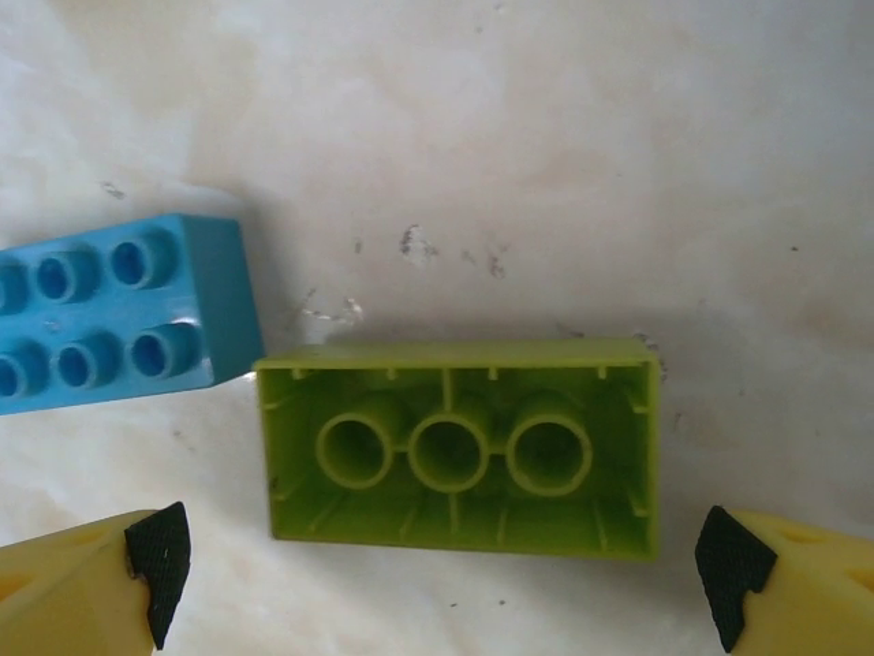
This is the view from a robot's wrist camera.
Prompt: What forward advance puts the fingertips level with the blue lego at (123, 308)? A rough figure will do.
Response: 2 cm

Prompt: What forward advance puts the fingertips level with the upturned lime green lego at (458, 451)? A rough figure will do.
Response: 1 cm

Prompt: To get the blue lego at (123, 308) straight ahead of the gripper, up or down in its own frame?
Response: up

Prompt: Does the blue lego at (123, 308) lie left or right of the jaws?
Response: left

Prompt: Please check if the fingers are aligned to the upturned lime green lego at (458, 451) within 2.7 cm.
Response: yep

